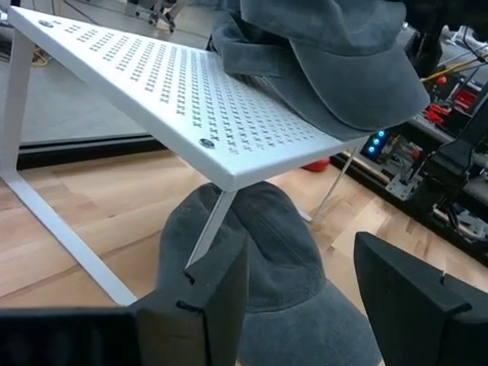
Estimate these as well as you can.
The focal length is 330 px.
Q: Left or right: where is the grey cap at (307, 330) relative to the jaws?
A: Right.
Q: Give the along-axis distance from the fingertip plane to the grey cap at (307, 330). Roughly is fine. Don't use digits.
A: Eleven centimetres.
